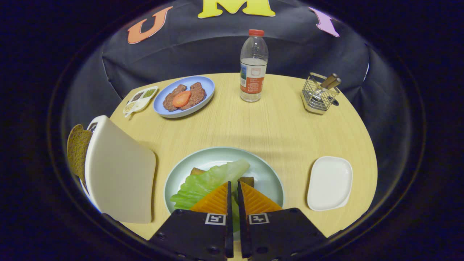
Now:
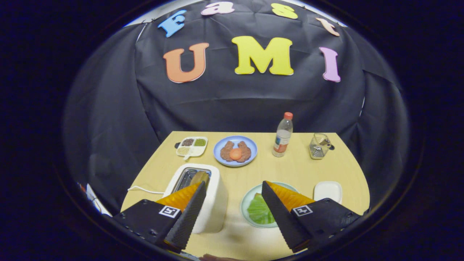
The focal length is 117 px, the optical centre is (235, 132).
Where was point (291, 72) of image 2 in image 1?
[272, 14]
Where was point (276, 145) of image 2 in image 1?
[242, 80]
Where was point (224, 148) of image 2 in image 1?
[171, 93]
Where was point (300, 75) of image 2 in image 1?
[285, 19]
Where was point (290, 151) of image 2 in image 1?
[270, 94]
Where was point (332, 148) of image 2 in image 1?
[336, 103]
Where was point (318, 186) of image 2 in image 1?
[319, 163]
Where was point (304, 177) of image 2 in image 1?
[293, 139]
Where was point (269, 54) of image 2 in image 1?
out of view
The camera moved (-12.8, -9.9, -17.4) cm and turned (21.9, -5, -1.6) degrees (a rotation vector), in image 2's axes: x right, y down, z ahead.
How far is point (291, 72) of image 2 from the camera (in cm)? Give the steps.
In image 1: (272, 14)
Lens distortion: too large to triangulate
Estimated depth ≈ 55.6 cm
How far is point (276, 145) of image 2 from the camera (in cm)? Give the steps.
In image 1: (242, 80)
Lens distortion: too large to triangulate
Estimated depth ≈ 48.4 cm
